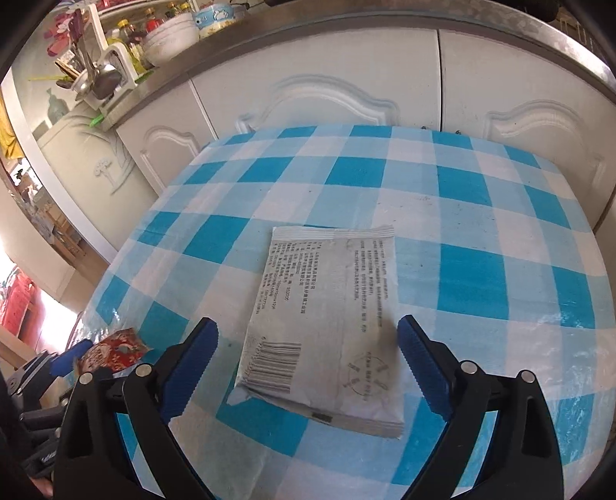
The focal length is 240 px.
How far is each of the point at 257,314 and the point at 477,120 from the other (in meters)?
0.36

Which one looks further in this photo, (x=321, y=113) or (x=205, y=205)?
(x=321, y=113)

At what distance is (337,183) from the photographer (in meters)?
0.23

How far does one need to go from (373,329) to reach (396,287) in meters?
0.03

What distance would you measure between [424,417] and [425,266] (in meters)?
0.10

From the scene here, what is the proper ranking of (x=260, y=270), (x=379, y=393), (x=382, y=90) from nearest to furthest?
(x=379, y=393)
(x=260, y=270)
(x=382, y=90)

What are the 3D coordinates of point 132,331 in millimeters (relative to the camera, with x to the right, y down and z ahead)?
(-151, 65, 152)

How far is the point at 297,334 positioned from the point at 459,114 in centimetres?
33.9

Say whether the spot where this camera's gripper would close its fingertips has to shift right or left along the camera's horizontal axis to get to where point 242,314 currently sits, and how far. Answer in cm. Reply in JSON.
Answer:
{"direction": "left", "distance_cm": 5.0}

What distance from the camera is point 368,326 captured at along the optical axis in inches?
5.16

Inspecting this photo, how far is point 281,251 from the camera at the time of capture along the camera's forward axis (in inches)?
7.34

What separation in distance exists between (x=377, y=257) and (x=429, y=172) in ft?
0.41

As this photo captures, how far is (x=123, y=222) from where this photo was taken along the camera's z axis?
2.100ft

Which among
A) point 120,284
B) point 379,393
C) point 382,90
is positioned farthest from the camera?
point 382,90

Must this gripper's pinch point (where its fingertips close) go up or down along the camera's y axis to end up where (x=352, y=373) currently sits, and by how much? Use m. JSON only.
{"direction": "down", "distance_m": 0.026}

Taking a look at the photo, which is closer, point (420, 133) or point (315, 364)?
point (315, 364)

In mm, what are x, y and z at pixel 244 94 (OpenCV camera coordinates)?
(-111, -270, 321)

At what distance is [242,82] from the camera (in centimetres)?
30.3

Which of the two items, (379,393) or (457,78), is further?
(457,78)

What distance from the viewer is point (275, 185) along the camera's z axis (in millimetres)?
247

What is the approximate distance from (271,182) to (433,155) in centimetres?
19.1

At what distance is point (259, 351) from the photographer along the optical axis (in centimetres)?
13.1

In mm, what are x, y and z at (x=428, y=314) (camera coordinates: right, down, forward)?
(75, 37, 133)

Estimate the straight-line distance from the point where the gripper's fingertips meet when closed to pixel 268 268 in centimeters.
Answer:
6.4

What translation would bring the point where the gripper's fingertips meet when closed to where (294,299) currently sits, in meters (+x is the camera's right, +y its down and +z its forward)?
(-0.011, -0.007, 0.024)

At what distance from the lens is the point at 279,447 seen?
10.2 cm

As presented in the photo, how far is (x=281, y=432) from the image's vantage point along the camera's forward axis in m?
0.11
